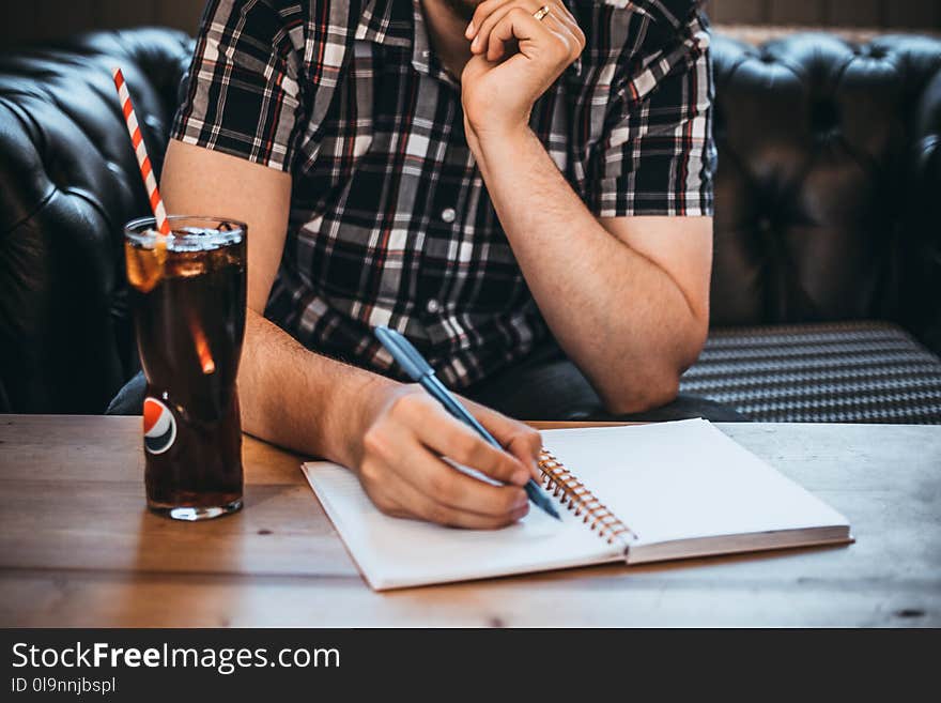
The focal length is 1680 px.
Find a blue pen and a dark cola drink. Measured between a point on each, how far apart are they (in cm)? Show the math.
Blue pen: pixel (448, 400), depth ≈ 88.6 cm
Dark cola drink: pixel (189, 361), depth ≈ 85.2 cm
Gap across the image ≈ 13.3 cm
Depth gap = 88.6 − 85.2 = 3.4 cm
Distance = √(gap across the image² + depth gap²) = √(13.3² + 3.4²) = 13.7 cm
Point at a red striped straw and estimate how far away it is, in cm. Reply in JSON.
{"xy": [141, 152], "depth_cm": 89.1}
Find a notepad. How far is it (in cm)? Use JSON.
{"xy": [598, 509], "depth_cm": 87.3}
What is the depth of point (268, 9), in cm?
123.6
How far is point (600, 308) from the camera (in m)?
1.258
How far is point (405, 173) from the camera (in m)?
1.326
